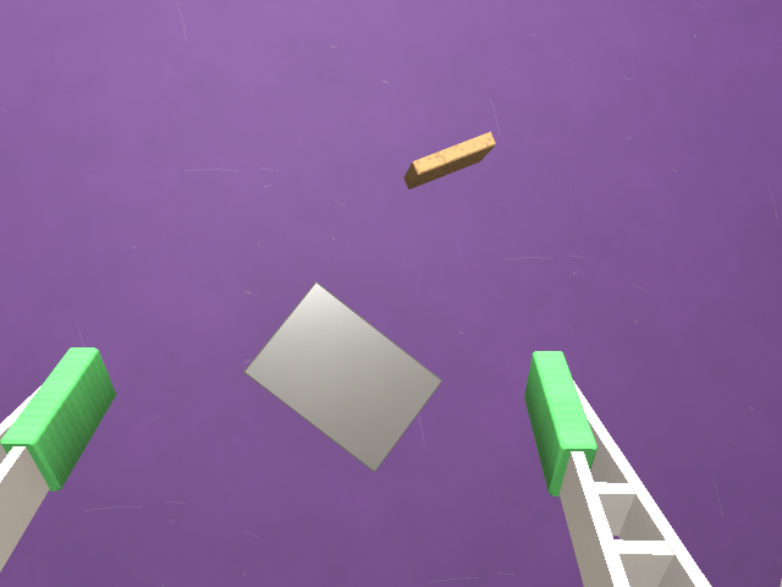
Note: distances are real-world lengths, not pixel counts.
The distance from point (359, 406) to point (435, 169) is 14.8 centimeters.
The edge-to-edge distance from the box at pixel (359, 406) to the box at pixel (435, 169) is 8.7 centimeters.
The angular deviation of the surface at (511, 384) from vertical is 90 deg.
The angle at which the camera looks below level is 82 deg.
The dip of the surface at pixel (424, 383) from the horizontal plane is 0 deg.
